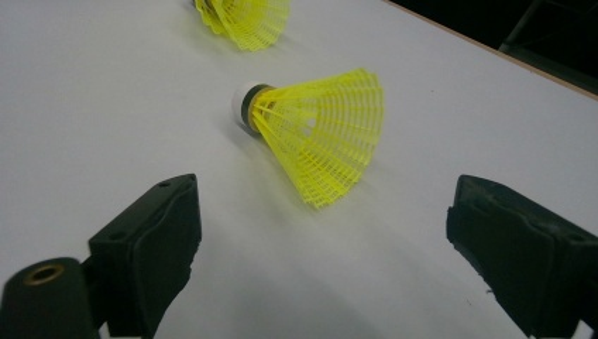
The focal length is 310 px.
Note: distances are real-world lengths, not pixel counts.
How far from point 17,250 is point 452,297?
0.172 metres

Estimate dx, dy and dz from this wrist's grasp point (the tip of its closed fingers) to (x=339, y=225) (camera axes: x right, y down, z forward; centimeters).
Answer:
(1.1, 2.0, 3.4)

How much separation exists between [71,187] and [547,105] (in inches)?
15.18

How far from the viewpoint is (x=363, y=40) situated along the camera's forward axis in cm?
31.8

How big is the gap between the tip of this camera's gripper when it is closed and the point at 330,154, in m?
0.065

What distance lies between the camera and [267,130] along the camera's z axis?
156 mm

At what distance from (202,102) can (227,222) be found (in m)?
0.091

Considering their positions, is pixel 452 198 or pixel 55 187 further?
pixel 452 198

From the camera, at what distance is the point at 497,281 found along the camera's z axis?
0.251 feet

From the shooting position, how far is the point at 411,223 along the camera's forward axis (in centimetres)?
15.6

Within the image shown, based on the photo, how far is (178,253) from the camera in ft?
0.259

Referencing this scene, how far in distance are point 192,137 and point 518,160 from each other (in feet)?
0.724

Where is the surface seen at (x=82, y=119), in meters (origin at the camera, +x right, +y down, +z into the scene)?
(-0.115, -0.027, 0.162)

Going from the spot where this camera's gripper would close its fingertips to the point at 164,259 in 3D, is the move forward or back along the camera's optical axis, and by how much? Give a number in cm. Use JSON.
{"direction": "back", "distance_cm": 4.1}

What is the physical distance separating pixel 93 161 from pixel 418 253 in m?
0.160

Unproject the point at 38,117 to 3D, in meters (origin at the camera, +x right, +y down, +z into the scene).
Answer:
(-0.134, -0.026, 0.157)

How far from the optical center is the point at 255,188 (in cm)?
15.3

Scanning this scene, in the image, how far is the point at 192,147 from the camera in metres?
0.164

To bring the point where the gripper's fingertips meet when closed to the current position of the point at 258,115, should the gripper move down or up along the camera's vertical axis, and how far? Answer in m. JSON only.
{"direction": "up", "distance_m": 0.035}

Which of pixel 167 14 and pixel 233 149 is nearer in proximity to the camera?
pixel 233 149

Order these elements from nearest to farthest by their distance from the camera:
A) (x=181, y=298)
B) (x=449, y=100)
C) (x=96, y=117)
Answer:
(x=181, y=298) < (x=96, y=117) < (x=449, y=100)

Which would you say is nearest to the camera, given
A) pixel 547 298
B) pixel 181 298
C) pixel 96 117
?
pixel 547 298

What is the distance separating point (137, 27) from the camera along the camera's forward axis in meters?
0.241

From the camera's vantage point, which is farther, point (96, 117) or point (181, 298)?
point (96, 117)

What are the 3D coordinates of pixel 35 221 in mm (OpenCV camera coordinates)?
(-104, 20, 120)

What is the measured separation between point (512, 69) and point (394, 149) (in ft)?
0.839

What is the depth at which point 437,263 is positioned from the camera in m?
0.142
